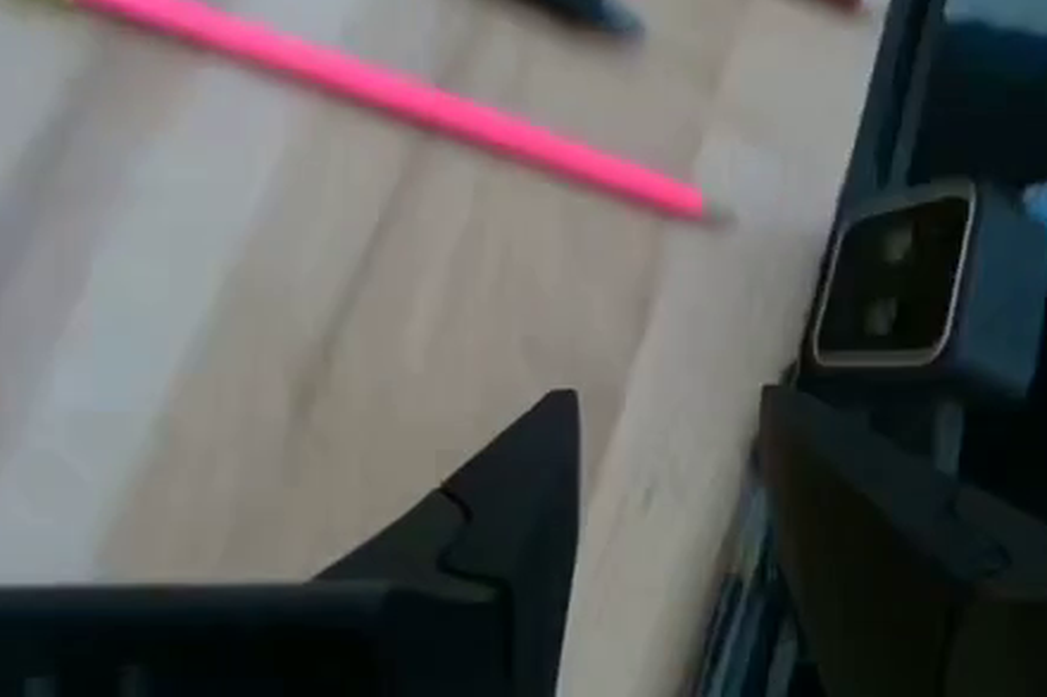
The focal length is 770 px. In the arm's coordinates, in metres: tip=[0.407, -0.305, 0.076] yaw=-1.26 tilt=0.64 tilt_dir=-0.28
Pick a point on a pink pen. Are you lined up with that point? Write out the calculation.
Pink pen: at (329, 67)
Where the gripper would land if lowered straight down: (530, 409)
Error right in the picture ≈ -0.045 m
Error up in the picture ≈ 0.069 m
Picture right, in the arm's axes = (cos(yaw), sin(yaw)) = (cos(-1.26), sin(-1.26)) = (0.306, -0.952)
Picture up, in the arm's axes = (-sin(yaw), cos(yaw)) = (0.952, 0.306)
Move = error right · picture right + error up · picture up = -0.045 · (0.306, -0.952) + 0.069 · (0.952, 0.306) = (0.052, 0.064) m
Goal = tip + move = (0.407, -0.305) + (0.052, 0.064) = (0.459, -0.241) m
Distance to move = √(0.052² + 0.064²) = 0.082 m
Lined up (within 0.02 m)? 0.082 ≥ 0.02, so no
